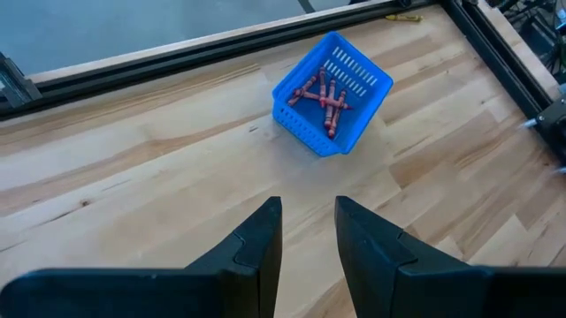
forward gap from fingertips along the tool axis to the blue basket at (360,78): 0.338 m.
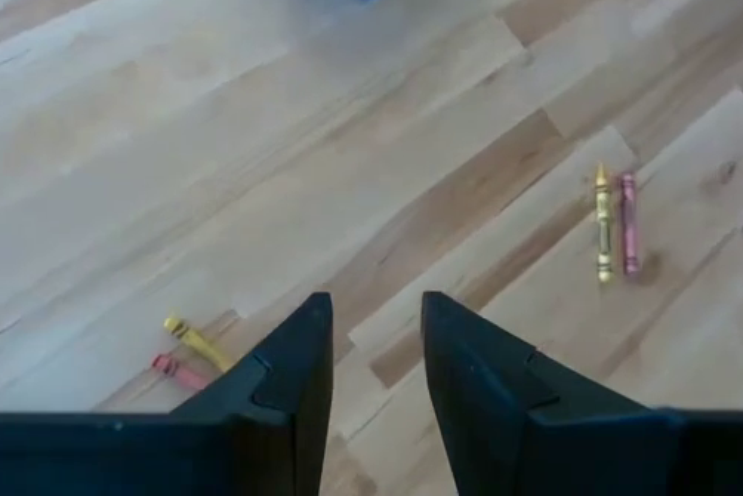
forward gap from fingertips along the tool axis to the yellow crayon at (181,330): 0.147 m.
